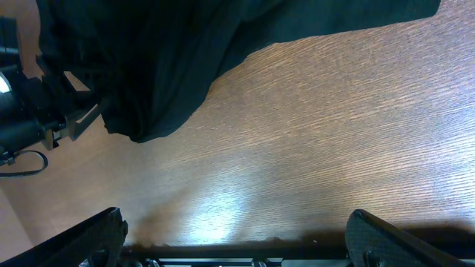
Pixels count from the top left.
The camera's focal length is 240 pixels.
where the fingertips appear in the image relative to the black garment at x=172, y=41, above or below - below
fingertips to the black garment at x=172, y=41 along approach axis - 24.0 centimetres
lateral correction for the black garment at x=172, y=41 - left
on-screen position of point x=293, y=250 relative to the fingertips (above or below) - below
